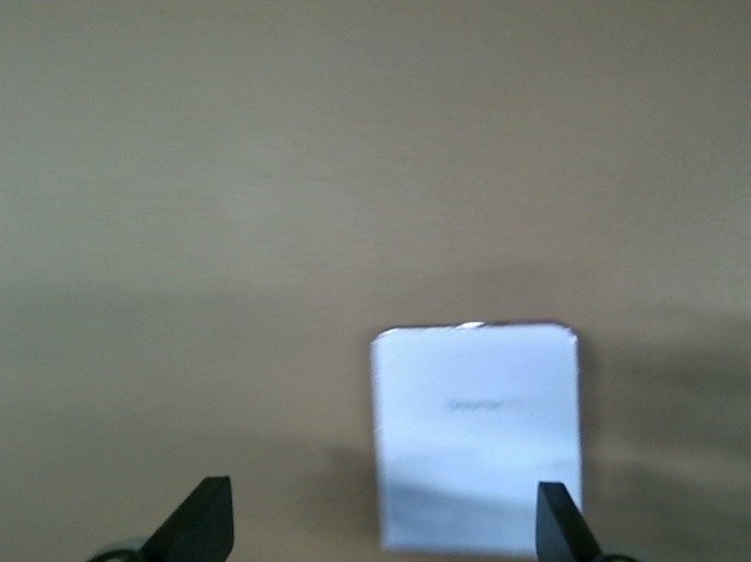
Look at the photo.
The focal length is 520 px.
the phone seen at x=475, y=438 depth along approach from fingertips: 43 mm
left-right and up-down from the gripper axis to the phone seen at x=475, y=438: 31 mm to the right, 1 mm up
